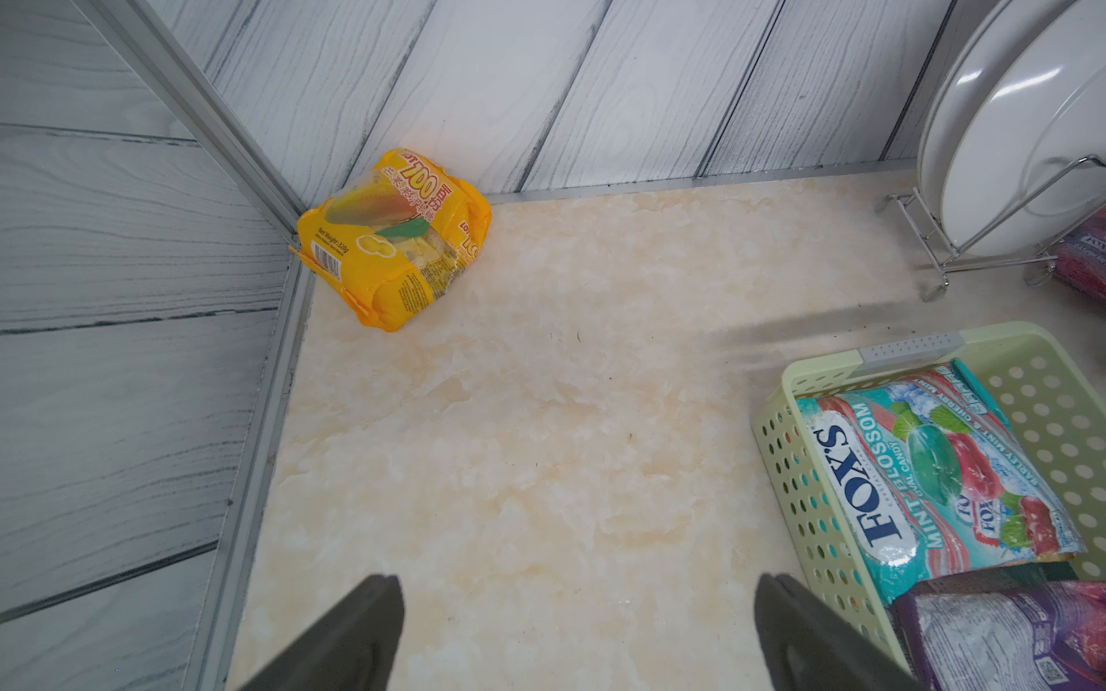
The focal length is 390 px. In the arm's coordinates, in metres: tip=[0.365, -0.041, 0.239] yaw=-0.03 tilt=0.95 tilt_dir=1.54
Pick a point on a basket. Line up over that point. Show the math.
Basket: at (1015, 356)
Spot straight below the gripper: (569, 581)
Error right in the image ≈ 0.355 m
Error up in the image ≈ 0.146 m
Image right, in the arm's axes = (cos(yaw), sin(yaw)) = (cos(-0.03), sin(-0.03)) = (1.000, -0.030)
Image up, in the arm's axes = (-sin(yaw), cos(yaw)) = (0.030, 1.000)
Move = error right × image right + error up × image up = 0.355 × (1.000, -0.030) + 0.146 × (0.030, 1.000) = (0.359, 0.135) m
Goal = tip + move = (0.365, -0.041) + (0.359, 0.135) = (0.724, 0.094) m
Distance to move = √(0.359² + 0.135²) = 0.384 m
Lined up to begin with (within 0.02 m)? 0.384 ≥ 0.02, so no
